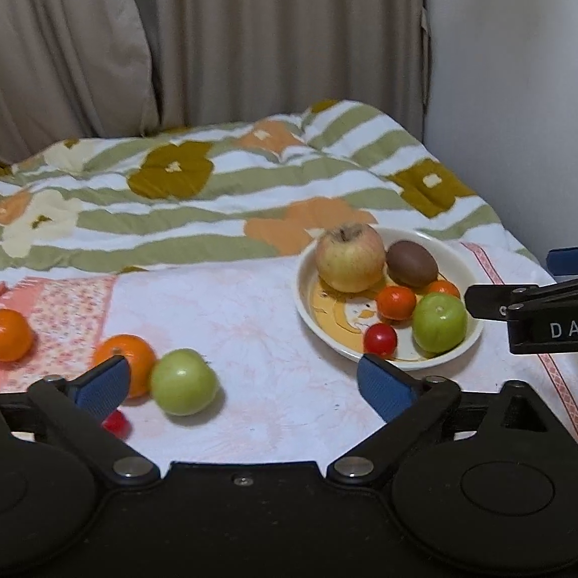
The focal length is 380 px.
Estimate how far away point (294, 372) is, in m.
0.326
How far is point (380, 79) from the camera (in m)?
1.274
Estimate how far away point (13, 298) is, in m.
0.428
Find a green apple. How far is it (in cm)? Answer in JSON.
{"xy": [184, 381], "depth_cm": 27.7}
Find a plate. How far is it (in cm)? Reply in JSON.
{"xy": [473, 330], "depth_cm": 29.5}
